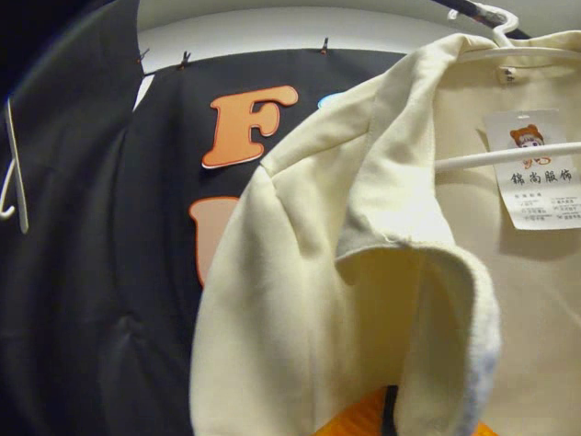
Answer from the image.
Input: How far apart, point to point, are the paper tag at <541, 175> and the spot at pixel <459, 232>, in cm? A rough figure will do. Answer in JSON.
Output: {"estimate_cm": 7}
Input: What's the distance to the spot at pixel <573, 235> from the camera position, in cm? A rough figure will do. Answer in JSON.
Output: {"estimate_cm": 10}
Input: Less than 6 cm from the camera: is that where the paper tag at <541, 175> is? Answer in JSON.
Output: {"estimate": false}
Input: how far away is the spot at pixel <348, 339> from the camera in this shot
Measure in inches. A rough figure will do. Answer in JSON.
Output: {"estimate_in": 5}
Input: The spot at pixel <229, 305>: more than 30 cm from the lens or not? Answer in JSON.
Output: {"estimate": false}
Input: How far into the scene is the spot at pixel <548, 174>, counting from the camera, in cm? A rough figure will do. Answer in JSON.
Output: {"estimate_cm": 12}
